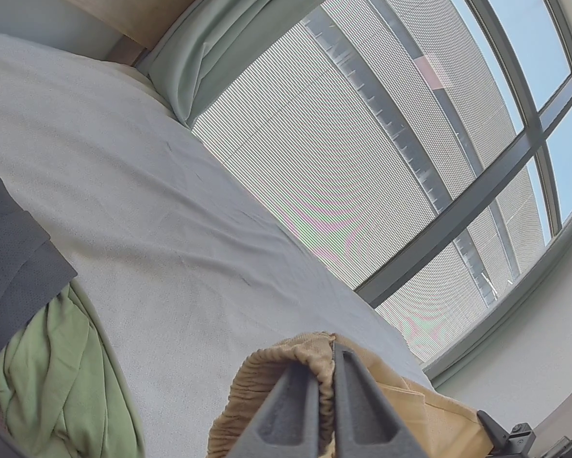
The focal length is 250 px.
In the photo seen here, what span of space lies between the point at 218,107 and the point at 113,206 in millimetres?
803

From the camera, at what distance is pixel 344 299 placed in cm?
99.2

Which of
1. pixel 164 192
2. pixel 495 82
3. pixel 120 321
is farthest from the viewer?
pixel 495 82

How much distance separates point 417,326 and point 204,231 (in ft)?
5.30

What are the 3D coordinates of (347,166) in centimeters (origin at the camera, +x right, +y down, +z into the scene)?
(28.9, -29.8, 115.6)

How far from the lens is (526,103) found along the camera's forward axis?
3.446ft

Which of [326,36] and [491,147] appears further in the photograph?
[491,147]

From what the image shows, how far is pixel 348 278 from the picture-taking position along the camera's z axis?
1439 mm

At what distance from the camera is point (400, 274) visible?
1.32 m

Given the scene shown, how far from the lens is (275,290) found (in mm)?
553

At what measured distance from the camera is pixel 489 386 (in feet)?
4.24

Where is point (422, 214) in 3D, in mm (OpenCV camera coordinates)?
(801, -79, 1341)

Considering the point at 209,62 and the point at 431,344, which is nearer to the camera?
the point at 209,62

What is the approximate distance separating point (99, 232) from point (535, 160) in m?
2.21

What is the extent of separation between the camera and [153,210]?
0.38 metres

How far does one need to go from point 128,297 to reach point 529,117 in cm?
213.0

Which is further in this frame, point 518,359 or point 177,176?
point 518,359

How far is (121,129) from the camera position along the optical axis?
1.452ft

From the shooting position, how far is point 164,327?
0.26m

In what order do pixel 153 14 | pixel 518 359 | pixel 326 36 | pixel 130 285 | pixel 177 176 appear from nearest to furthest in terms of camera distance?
1. pixel 130 285
2. pixel 177 176
3. pixel 153 14
4. pixel 326 36
5. pixel 518 359

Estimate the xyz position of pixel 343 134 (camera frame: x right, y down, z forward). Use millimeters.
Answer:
(256, -433, 1085)

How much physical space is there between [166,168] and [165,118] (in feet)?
1.08

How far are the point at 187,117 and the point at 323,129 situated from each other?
0.57 meters
